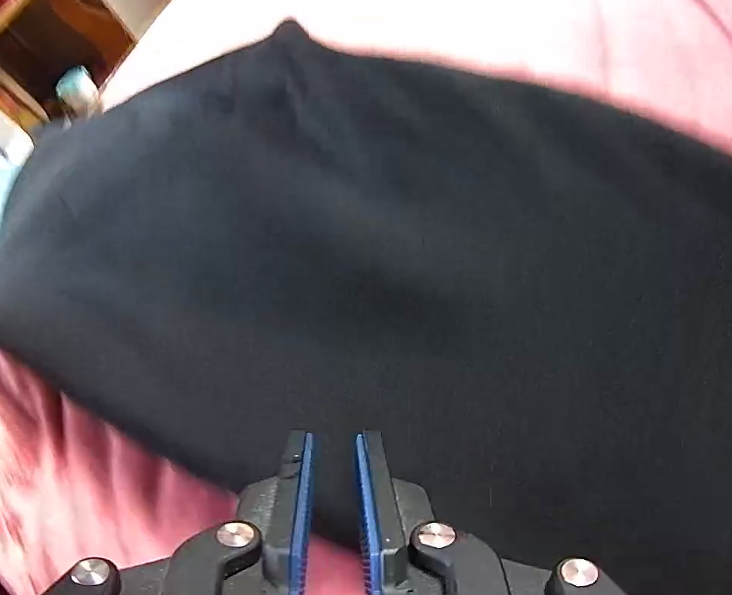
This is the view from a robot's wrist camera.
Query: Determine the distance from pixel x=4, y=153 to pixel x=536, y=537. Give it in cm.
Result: 96.9 centimetres.
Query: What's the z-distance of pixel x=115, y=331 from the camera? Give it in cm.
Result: 19.7 centimetres.
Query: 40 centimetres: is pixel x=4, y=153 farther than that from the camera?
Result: Yep.
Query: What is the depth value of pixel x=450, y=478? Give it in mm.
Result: 142 millimetres.
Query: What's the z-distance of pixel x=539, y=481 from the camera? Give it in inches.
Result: 5.3 inches.
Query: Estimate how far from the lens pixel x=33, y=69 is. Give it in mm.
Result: 1119 millimetres.
